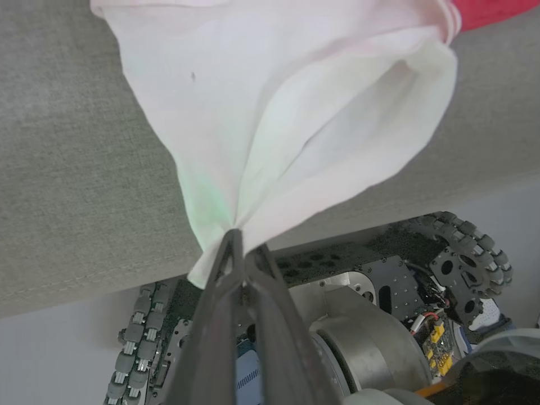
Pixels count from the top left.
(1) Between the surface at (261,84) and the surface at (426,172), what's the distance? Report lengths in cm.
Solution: 12.4
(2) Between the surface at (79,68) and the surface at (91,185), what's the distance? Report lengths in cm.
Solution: 5.3
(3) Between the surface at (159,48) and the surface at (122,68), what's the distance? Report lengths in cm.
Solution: 2.0
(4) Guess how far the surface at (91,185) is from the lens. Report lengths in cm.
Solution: 12.7
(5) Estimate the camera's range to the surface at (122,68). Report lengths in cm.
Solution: 11.4
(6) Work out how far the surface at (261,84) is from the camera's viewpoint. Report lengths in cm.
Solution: 11.7
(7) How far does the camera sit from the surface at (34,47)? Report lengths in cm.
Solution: 10.4
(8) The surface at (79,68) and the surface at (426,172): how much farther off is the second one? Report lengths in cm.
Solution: 7.0
